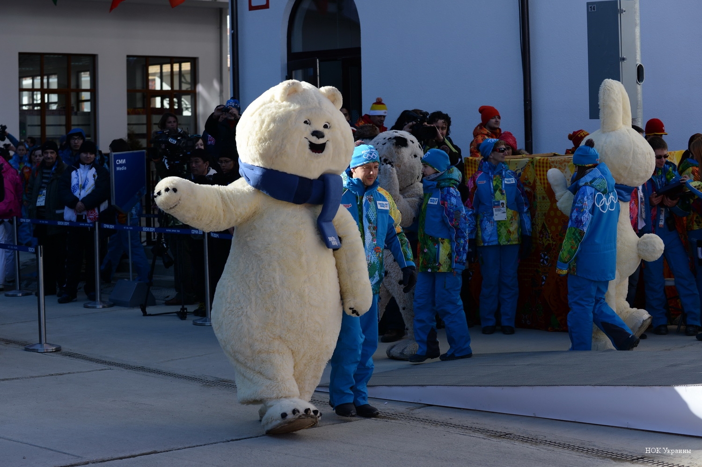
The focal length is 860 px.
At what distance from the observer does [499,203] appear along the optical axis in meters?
8.33

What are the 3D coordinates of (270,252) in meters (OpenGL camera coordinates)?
(-0.45, -0.11, -4.81)

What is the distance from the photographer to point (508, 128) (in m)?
10.9

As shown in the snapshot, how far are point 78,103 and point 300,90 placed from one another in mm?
15728

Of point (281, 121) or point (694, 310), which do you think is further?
point (694, 310)

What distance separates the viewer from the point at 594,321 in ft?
22.8

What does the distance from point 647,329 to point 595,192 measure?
2464 mm

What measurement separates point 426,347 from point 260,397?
2.72 meters

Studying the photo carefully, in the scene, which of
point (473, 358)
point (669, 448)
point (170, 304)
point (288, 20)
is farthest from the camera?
point (288, 20)

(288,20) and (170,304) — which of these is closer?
(170,304)

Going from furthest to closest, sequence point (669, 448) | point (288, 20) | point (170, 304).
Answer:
point (288, 20) > point (170, 304) > point (669, 448)

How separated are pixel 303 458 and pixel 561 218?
477cm

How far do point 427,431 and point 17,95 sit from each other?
15702 mm

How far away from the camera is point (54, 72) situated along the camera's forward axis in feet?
62.3

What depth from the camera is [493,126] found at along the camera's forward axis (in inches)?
390

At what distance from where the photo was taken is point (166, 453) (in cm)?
450

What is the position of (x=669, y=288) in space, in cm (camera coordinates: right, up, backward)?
(322, -55, -869)

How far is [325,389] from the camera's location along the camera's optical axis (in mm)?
6375

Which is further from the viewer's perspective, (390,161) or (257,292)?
(390,161)

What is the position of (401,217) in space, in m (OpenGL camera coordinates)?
(0.41, 0.13, -6.91)

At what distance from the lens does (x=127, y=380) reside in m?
6.62

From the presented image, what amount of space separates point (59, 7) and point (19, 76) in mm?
1706

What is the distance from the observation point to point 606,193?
676cm
